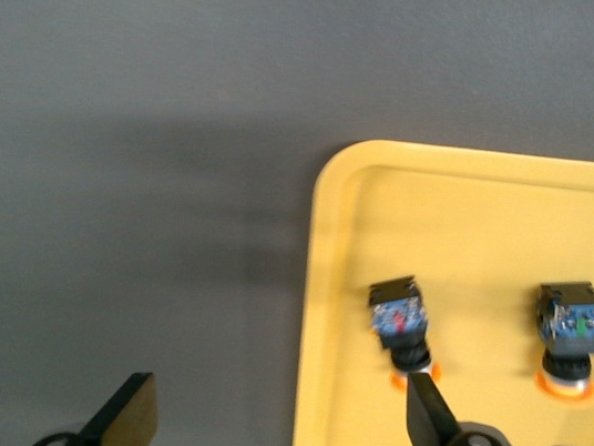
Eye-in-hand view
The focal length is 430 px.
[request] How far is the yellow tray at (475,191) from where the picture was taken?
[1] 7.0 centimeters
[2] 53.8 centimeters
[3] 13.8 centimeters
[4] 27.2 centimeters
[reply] [4]
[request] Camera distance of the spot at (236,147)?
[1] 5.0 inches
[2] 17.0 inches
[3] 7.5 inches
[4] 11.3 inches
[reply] [4]
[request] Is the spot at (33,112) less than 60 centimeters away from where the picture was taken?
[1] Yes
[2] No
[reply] [1]
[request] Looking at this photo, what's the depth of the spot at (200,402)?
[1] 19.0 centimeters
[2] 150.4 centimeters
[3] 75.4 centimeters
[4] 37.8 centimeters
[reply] [4]
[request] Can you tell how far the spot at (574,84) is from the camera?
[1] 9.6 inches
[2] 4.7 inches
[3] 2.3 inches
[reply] [1]
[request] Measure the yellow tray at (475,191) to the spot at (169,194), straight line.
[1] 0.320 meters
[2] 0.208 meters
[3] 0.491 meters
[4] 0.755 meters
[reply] [2]
